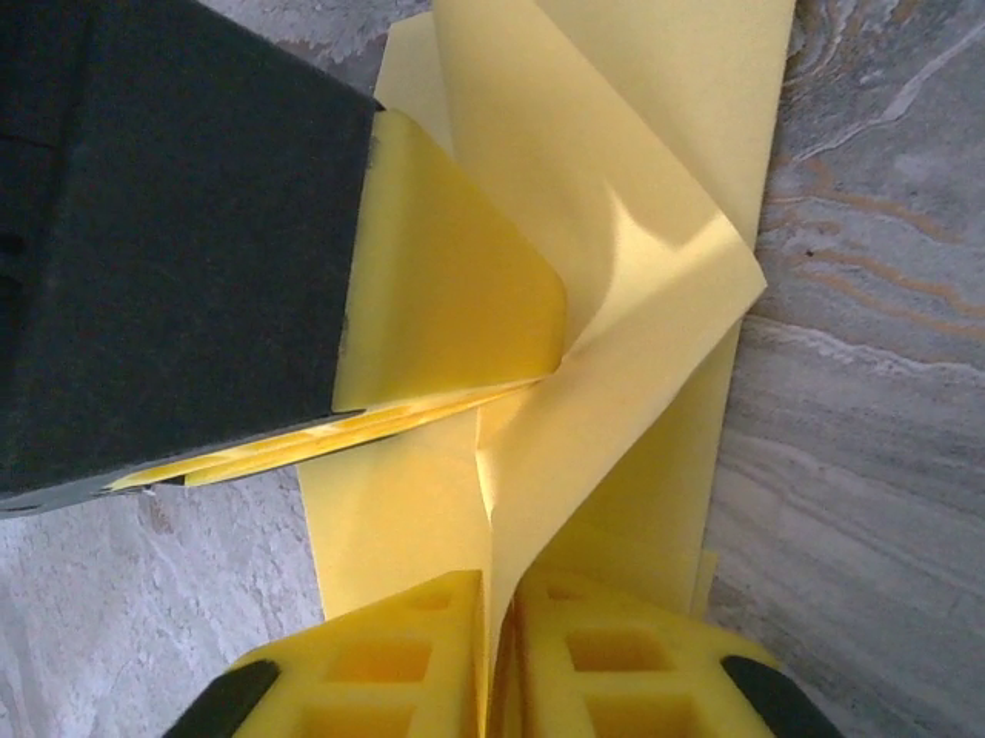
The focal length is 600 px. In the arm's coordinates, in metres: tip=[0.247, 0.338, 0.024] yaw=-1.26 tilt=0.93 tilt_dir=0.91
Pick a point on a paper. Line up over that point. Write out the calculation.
Paper: at (647, 169)
Going straight down, the gripper lands at: (501, 596)
Error right in the image ≈ 0.029 m
Error up in the image ≈ 0.066 m
Image right, in the arm's axes = (cos(yaw), sin(yaw)) = (cos(-1.26), sin(-1.26)) = (0.306, -0.952)
Image up, in the arm's axes = (-sin(yaw), cos(yaw)) = (0.952, 0.306)
Move = error right * image right + error up * image up = 0.029 * (0.306, -0.952) + 0.066 * (0.952, 0.306) = (0.072, -0.007) m
New position = tip + move = (0.247, 0.338) + (0.072, -0.007) = (0.319, 0.331) m
Length of the move = sqrt(0.072^2 + (-0.007)^2) = 0.072 m
Already lined up (within 0.02 m)? 0.072 >= 0.02, so no
